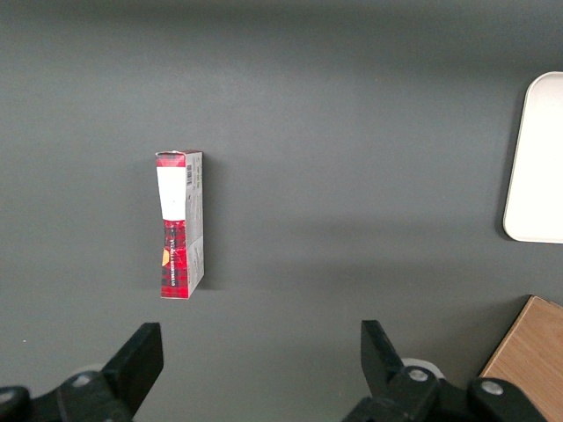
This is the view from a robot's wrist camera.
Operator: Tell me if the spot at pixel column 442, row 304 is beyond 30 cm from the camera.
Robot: yes
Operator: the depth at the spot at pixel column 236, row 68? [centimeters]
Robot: 50.2 cm
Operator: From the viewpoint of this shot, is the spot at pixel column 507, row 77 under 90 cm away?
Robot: yes
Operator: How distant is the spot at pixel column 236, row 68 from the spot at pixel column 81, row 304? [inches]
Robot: 18.3 in
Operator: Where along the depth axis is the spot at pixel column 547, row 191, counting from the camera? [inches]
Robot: 21.3 in
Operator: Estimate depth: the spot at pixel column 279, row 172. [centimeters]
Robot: 53.5 cm
